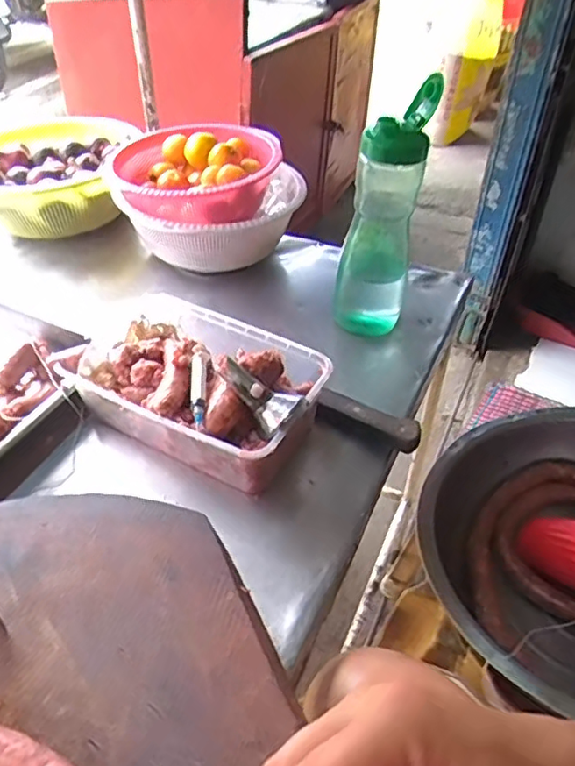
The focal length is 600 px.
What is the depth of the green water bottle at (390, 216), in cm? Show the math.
Endpoints: (430, 75), (380, 337)
True size ~ 31.6 cm
Size in pixels = sqrt((430 - 380)**2 + (337 - 75)**2) = 267 px
Distance = focal length * true size / size in pixels = 600 * 31.6 / 267 = 71.0 cm
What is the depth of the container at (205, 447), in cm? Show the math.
Endpoints: (99, 329), (310, 428)
True size ~ 24.2 cm
Size in pixels = sqrt((310 - 99)**2 + (428 - 329)**2) = 233 px
Distance = focal length * true size / size in pixels = 600 * 24.2 / 233 = 62.3 cm
